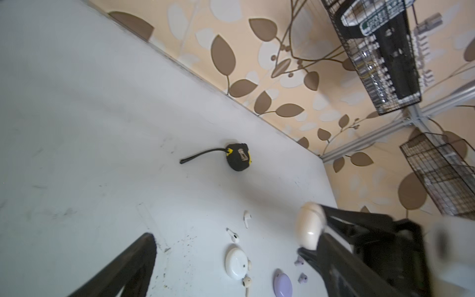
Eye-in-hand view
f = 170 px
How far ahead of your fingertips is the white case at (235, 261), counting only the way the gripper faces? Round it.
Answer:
0.13 m.
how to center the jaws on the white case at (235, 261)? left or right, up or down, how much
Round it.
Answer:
0.00 m right, 0.23 m down.
